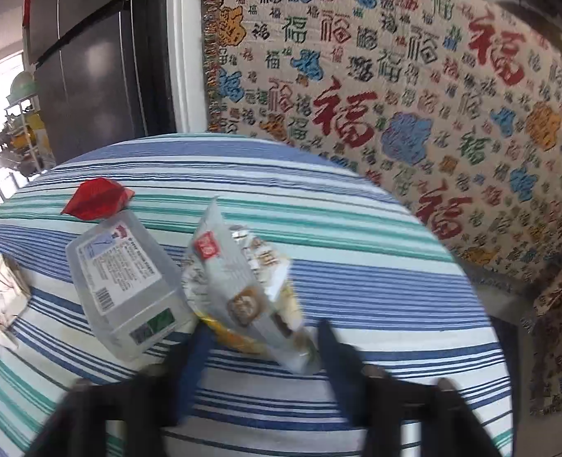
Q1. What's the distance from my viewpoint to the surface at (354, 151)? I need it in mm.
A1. 469mm.

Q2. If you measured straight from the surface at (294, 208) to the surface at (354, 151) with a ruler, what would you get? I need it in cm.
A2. 32.2cm.

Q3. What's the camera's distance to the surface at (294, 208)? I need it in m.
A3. 0.209m.

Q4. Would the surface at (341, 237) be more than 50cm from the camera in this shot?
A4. Nope.

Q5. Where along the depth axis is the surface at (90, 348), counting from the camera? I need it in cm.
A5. 10.9cm.

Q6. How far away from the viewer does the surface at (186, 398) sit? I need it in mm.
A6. 69mm.

